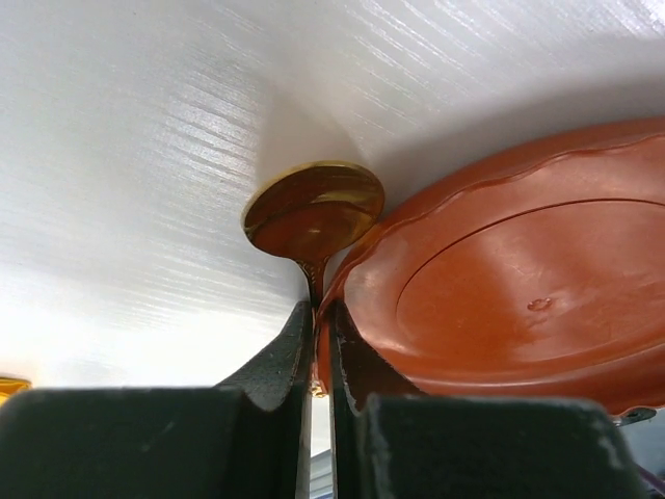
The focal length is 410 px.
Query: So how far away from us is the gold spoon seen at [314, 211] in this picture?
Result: Roughly 0.109 m.
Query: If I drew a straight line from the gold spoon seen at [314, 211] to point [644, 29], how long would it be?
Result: Roughly 0.079 m.
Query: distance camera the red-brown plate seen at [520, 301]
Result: Roughly 0.140 m.
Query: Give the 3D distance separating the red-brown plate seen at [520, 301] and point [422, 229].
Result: Roughly 0.054 m.
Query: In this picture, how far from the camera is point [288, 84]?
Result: Roughly 0.085 m.
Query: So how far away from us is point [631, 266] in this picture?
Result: Roughly 0.128 m.
